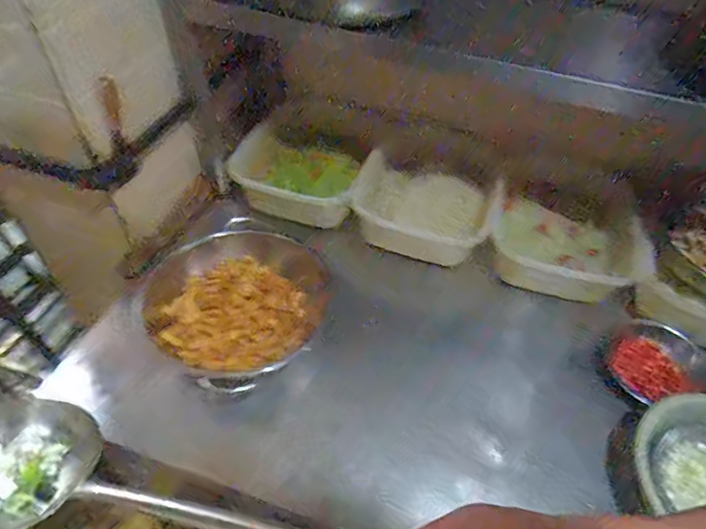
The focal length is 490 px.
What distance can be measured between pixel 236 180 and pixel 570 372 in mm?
703

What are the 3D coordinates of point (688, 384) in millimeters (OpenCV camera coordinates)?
(542, 194, 764)

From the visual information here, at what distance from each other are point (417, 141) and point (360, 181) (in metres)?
0.131

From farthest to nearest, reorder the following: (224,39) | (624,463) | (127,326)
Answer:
(224,39)
(127,326)
(624,463)

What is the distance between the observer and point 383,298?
2.858 feet

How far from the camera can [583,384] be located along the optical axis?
785 mm

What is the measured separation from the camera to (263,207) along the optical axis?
3.218 ft

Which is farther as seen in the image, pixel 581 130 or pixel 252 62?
pixel 252 62

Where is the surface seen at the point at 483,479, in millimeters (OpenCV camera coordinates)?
(182, 299, 671)

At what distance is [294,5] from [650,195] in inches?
26.62

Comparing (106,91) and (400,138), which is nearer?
(106,91)

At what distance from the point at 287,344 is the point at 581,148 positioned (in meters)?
0.568

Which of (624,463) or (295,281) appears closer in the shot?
(624,463)

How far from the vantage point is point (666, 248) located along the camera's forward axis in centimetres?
85.3

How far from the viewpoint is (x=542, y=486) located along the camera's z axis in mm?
655

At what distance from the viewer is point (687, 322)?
801mm

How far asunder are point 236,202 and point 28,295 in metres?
0.701

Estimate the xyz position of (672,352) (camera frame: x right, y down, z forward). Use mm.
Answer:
(534, 148, 791)

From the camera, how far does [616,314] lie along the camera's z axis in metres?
0.842

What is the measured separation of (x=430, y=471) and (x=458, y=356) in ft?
0.640

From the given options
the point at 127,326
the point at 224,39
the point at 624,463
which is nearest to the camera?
the point at 624,463

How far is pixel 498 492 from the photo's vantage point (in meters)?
0.657

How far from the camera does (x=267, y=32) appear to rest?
2.679 ft
